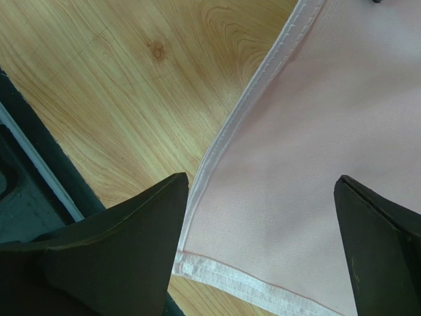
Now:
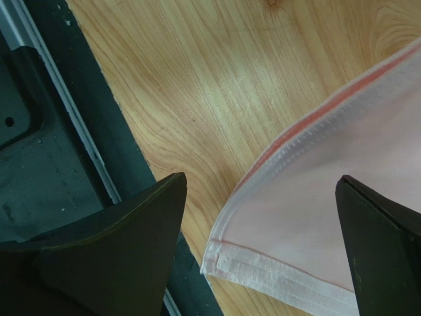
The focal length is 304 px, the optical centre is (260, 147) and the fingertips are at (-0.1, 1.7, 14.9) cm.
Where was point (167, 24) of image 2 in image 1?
[87, 88]
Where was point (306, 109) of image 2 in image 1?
[202, 133]
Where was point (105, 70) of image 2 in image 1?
[53, 132]
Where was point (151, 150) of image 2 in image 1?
[98, 186]
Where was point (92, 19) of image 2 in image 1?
[35, 95]
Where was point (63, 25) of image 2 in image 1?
[17, 104]
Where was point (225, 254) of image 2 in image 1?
[188, 261]
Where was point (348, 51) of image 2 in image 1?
[222, 81]
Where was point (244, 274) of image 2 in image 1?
[205, 276]
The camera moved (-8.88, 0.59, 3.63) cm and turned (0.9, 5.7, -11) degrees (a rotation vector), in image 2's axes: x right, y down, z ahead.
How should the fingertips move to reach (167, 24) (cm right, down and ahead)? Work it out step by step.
Match in image 1: (87, 88)
Lens distortion: small
Without the rotation = (87, 88) rotated by (-0.9, -5.7, 11) degrees = (61, 53)
Disparity in x = 61 - 167 = -106 px
Pixels from centre = 61 - 260 = -199 px
Depth = (focal length × move right - pixels from centre × move ahead) / disparity = (304 × (-8.88) - (-199) × 3.63) / (-106) = (-2699.52 - (-722.37)) / (-106) = -1977.15 / (-106) = 18.7 cm
Right of the camera ≈ -5.8 cm
Down from the camera ≈ -7.7 cm
From the fingertips = (right, down, depth) - fingertips = (-5.8, -7.7, 18.7) - (-0.1, 1.7, 14.9) = (-5.7, -9.4, 3.8) cm
Between the fingers? no
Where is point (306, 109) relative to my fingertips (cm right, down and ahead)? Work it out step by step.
Match in image 1: (202, 133)
Lens distortion: small
Without the rotation = (202, 133) rotated by (-0.9, -5.7, 11) degrees = (174, 123)
Disparity in x = 174 - 306 = -132 px
Pixels from centre = 174 - 260 = -86 px
Depth = (focal length × move right - pixels from centre × move ahead) / disparity = (304 × (-8.88) - (-86) × 3.63) / (-132) = (-2699.52 - (-312.18)) / (-132) = -2387.34 / (-132) = 18.1 cm
Right of the camera = (x - centre x) × depth / focal length = (306 - 260) × 18.1 / 304 = 2.7 cm
Down from the camera = (y - centre y) × depth / focal length = (109 - 147) × 18.1 / 304 = -2.3 cm
From the fingertips = (right, down, depth) - fingertips = (2.7, -2.3, 18.1) - (-0.1, 1.7, 14.9) = (2.8, -4.0, 3.2) cm
Between the fingers? no
